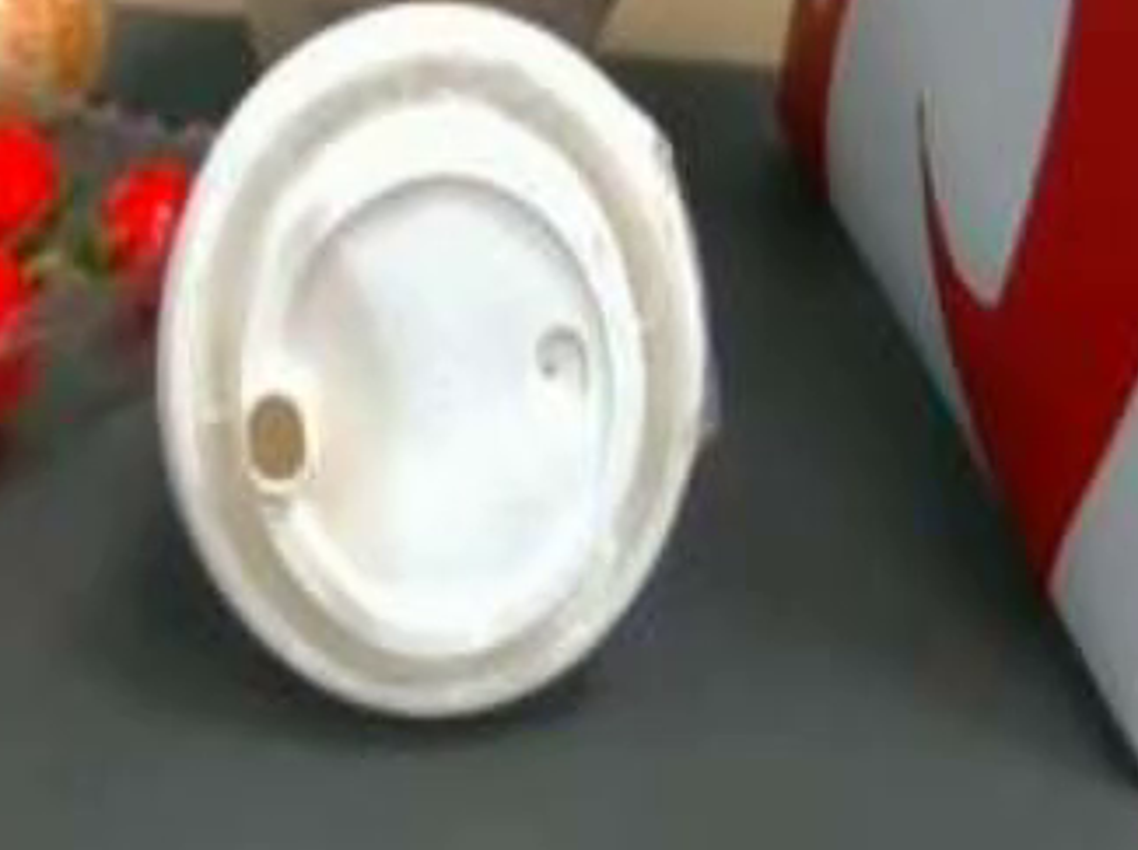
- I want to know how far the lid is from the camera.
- I'd say 11.4 inches.
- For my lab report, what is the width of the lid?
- 3.8 inches or so.
